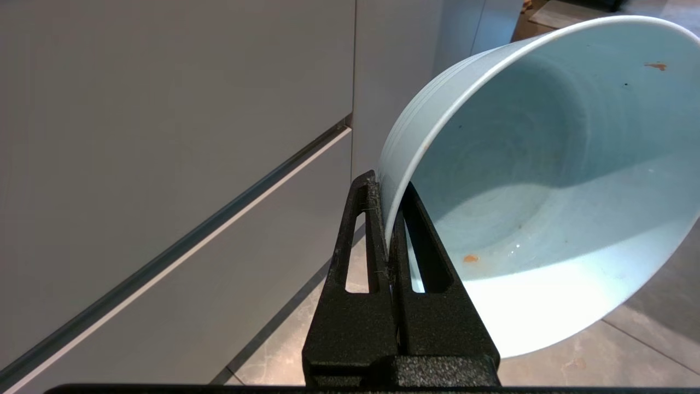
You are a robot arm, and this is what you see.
Tell me how far into the scene the dish at x=547, y=180 sits, measured from the camera. 20.9 centimeters.
How far from the camera would you say the surface at x=576, y=69 is? 15.9 centimeters.
Is the surface at x=516, y=229 or is the surface at x=566, y=329 the farther one from the camera? The surface at x=516, y=229.
Estimate the distance that separates the surface at x=23, y=138 and the surface at x=566, y=329. 35.5 centimeters.
Tell me the distance between the camera and the surface at x=627, y=320. 80.3 centimeters.
what is distance between the surface at x=520, y=366 and the dish at x=547, y=180 67.3 centimeters.
At what distance from the camera does the surface at x=23, y=138 appear? 23.3 centimeters.
Which of the two, the surface at x=503, y=323 or the surface at x=520, y=366, is further from the camera? The surface at x=520, y=366.
